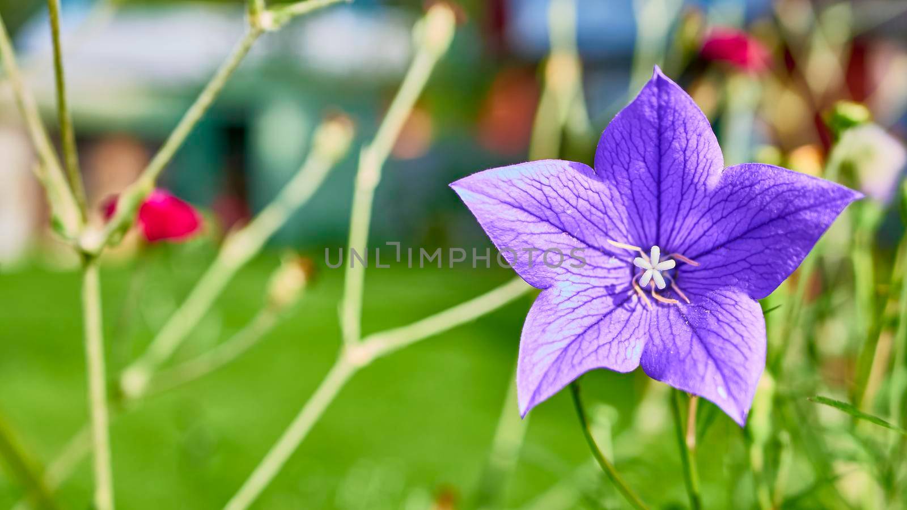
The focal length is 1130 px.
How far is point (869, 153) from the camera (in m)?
0.239
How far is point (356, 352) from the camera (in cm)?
23.6
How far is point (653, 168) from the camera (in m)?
0.193
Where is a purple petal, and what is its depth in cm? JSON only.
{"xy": [660, 161], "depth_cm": 19.1}
